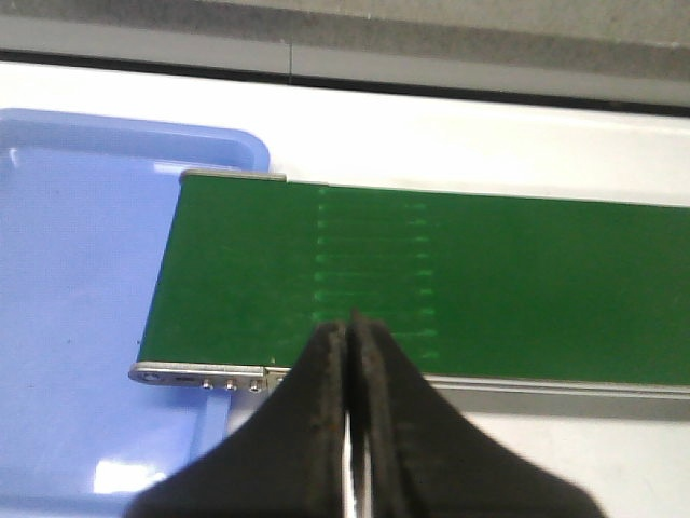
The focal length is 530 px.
the depth at the blue tray at (74,323)? Answer in a sentence. The distance from the camera to the blue tray at (74,323) is 39.1 centimetres.
How far from the camera would you say point (430,175) is? Answer in a sentence. The picture puts point (430,175) at a depth of 51.2 centimetres.
What distance is there between the blue tray at (74,323) and point (549,235)? Answer in a sentence. A straight line from the blue tray at (74,323) to point (549,235) would be 35.8 centimetres long.
